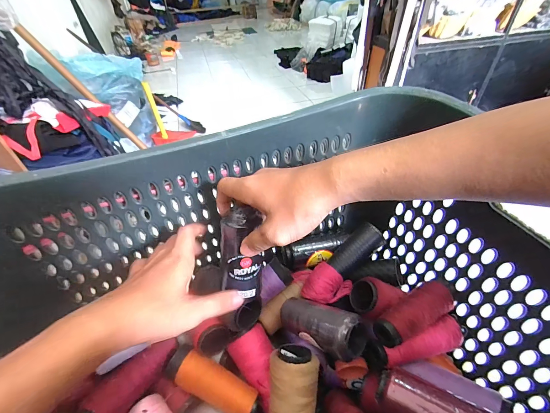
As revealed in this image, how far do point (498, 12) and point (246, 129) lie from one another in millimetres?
1480

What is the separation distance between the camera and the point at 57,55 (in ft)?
4.287

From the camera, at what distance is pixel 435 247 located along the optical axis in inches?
13.88

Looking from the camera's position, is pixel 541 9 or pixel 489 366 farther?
pixel 541 9

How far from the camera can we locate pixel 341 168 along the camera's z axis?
0.204 m

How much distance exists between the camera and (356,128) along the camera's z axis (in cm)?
35.0

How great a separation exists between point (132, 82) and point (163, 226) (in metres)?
1.626

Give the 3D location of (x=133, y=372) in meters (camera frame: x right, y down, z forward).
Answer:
(-0.155, 0.182, 0.300)

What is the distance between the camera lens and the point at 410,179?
0.612ft

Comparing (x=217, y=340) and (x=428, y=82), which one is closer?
(x=217, y=340)

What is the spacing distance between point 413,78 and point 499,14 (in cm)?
39.8

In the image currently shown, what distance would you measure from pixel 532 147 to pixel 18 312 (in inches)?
18.12

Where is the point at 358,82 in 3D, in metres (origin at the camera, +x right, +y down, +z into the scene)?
(0.434, -0.642, 1.414)

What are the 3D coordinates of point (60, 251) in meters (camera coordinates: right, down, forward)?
(-0.236, 0.050, 0.301)

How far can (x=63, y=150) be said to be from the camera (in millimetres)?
1014

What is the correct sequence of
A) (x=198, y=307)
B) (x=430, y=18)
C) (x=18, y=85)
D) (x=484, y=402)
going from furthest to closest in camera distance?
(x=430, y=18), (x=18, y=85), (x=484, y=402), (x=198, y=307)

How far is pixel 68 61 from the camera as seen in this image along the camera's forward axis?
1.349 m

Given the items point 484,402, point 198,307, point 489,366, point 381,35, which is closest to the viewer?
point 198,307

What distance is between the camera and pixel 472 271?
31.5 centimetres

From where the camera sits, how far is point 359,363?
12.72 inches

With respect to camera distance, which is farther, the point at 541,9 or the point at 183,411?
the point at 541,9

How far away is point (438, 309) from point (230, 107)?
2.419 metres

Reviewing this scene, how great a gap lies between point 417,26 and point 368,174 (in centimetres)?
120.2
